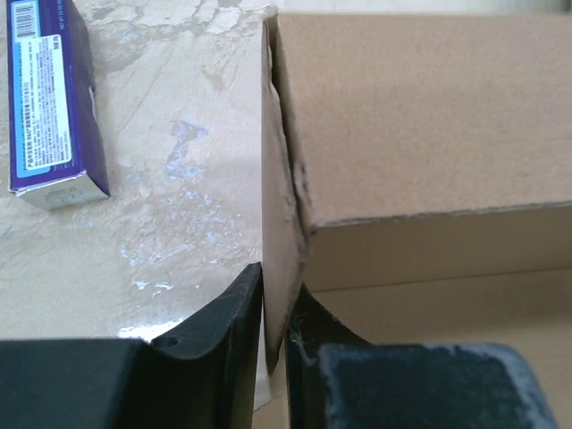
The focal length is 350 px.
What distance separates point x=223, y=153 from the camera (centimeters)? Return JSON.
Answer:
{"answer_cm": 29.1}
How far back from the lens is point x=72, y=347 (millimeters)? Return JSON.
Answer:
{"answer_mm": 33}
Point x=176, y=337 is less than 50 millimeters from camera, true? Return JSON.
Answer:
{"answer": false}
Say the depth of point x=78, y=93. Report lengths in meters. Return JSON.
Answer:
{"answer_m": 0.262}
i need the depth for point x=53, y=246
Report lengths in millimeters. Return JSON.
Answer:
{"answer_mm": 254}
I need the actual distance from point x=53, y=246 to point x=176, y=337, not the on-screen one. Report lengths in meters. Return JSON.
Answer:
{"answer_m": 0.234}
